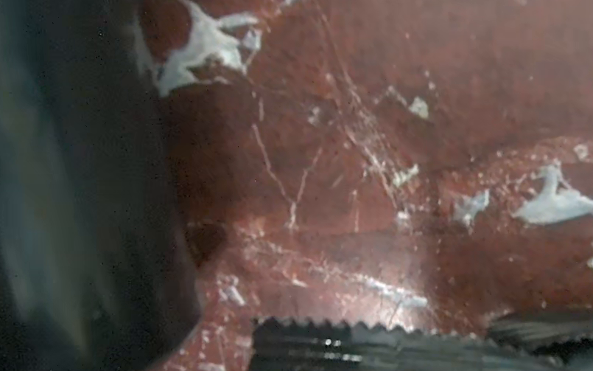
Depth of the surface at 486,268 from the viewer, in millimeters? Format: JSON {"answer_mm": 118}
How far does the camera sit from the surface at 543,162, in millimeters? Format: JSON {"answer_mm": 109}
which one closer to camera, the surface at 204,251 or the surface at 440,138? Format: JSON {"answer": "surface at 440,138"}
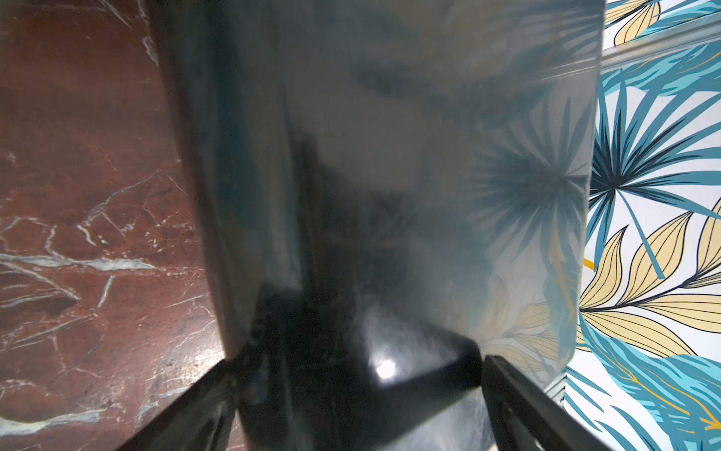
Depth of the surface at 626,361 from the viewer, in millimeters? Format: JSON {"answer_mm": 585}
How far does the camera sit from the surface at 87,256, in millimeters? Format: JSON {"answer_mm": 169}
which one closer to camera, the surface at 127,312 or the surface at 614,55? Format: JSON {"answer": "surface at 127,312"}
